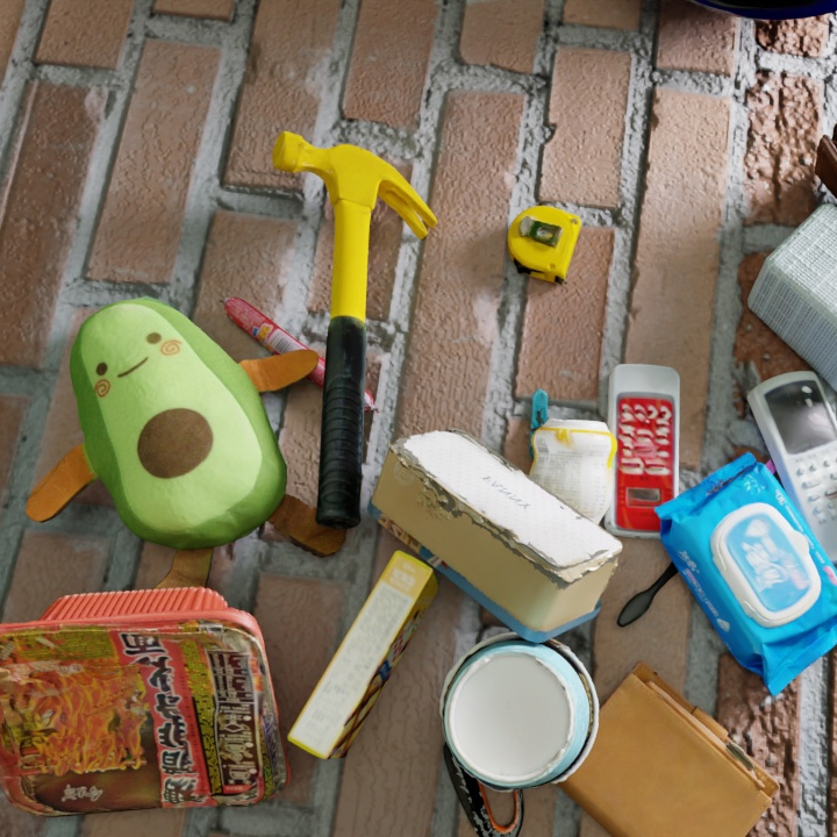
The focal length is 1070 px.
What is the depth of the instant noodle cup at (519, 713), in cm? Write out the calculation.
Opposite edges: (441, 713), (599, 713)
Real size across the line of sight ≈ 10.2 cm
Size in the image = 599 - 441 = 158 px
Depth = focal length · real size / size in the image = 1070 · 10.2 / 158 = 69.1 cm
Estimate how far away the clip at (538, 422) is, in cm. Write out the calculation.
Opposite edges: (535, 390), (531, 453)
Real size across the line of sight ≈ 4.9 cm
Size in the image = √((535 - 531)² + (453 - 390)²) = 63 px
Depth = focal length · real size / size in the image = 1070 · 4.9 / 63 = 83.2 cm
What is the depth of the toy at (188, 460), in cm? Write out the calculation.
Opposite edges: (227, 353), (158, 587)
Real size across the line of sight ≈ 17.5 cm
Size in the image = √((227 - 158)² + (587 - 353)²) = 244 px
Depth = focal length · real size / size in the image = 1070 · 17.5 / 244 = 76.7 cm
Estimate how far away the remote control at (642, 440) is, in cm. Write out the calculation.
Opposite edges: (644, 364), (641, 538)
Real size across the line of sight ≈ 13.2 cm
Size in the image = √((644 - 641)² + (538 - 364)²) = 174 px
Depth = focal length · real size / size in the image = 1070 · 13.2 / 174 = 81.2 cm
